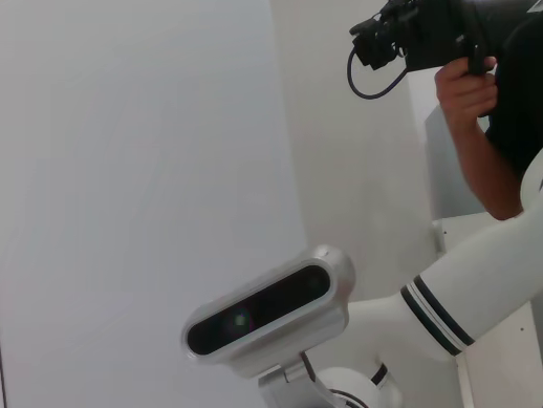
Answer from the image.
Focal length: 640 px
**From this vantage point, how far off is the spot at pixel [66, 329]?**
774 mm

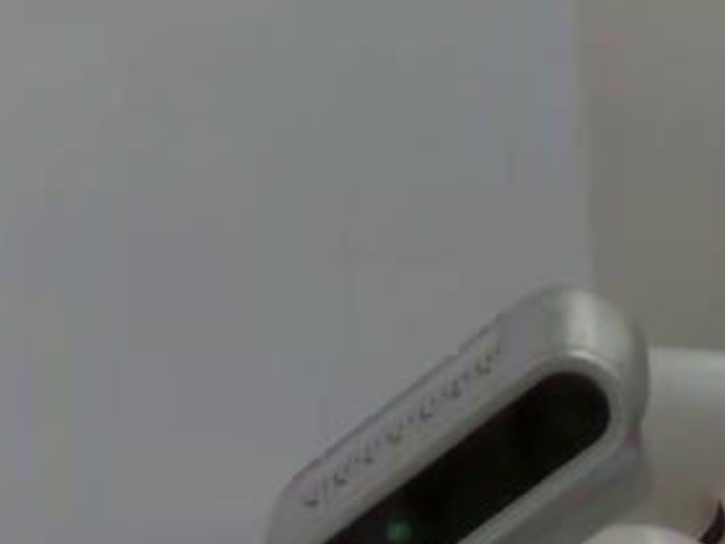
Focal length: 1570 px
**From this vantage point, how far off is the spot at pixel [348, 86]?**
800 mm

